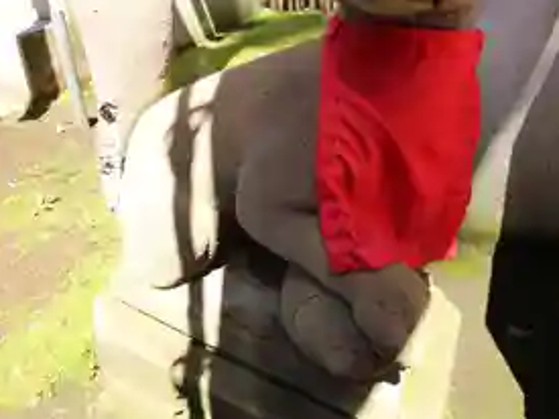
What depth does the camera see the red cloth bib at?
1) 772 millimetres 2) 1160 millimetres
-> 1) 772 millimetres
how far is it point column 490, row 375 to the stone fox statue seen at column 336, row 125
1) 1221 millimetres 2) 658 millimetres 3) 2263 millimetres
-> 2) 658 millimetres
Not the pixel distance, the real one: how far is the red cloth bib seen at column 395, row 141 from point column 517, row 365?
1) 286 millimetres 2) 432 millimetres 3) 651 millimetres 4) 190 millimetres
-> 3) 651 millimetres
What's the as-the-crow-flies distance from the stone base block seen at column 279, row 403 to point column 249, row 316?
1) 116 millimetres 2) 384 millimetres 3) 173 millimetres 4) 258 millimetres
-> 1) 116 millimetres
